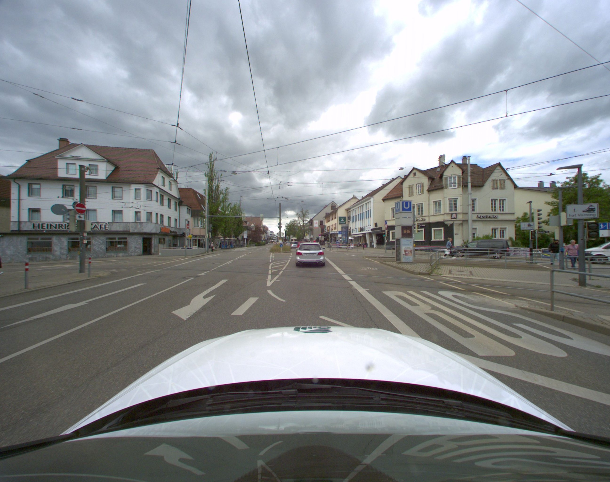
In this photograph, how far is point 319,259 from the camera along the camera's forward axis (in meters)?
13.1

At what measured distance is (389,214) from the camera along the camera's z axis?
39.1 m

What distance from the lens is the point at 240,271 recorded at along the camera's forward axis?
12.4 metres

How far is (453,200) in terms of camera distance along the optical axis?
30.8 metres

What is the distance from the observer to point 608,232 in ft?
77.9

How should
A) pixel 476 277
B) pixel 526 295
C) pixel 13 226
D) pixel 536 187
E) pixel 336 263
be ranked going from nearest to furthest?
1. pixel 526 295
2. pixel 476 277
3. pixel 336 263
4. pixel 13 226
5. pixel 536 187

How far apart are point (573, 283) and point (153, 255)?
1520 inches

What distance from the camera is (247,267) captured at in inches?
570

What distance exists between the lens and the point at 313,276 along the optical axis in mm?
10418

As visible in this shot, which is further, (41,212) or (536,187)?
(536,187)

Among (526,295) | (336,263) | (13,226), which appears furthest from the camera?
(13,226)

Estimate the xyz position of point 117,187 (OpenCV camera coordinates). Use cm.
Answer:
(-2475, -657, 2941)

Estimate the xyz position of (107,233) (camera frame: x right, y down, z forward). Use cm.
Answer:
(-2547, -76, 2878)

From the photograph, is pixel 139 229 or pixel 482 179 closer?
pixel 139 229

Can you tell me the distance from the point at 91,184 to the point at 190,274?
28393 millimetres

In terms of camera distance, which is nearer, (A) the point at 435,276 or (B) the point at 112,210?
(A) the point at 435,276

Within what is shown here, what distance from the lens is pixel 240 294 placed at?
684 centimetres

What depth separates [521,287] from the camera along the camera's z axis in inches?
301

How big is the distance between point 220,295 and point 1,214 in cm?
4811

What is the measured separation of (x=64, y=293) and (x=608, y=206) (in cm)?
4971

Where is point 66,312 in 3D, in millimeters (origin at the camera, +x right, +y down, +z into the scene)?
(-5855, 1721, 5492)

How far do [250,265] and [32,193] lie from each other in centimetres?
3273

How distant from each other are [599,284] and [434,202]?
27184 millimetres
